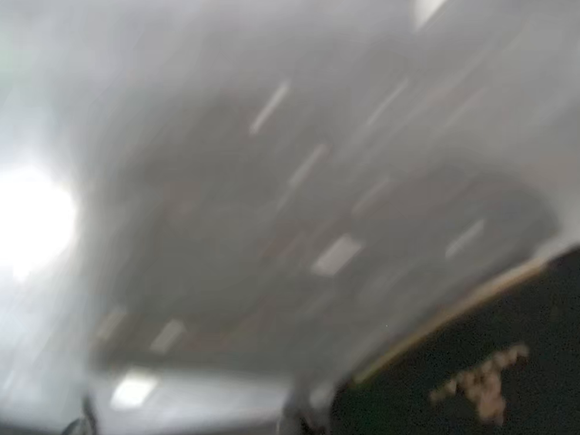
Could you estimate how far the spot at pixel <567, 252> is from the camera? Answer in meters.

about 0.088 m

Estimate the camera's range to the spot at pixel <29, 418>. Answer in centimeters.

about 8.9 cm

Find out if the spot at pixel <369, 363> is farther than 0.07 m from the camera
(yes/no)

yes

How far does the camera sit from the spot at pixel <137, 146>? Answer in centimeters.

about 6.6 cm

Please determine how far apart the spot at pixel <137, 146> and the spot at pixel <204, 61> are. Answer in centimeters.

about 1.8 cm

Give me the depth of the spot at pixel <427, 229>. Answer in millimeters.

about 82 mm

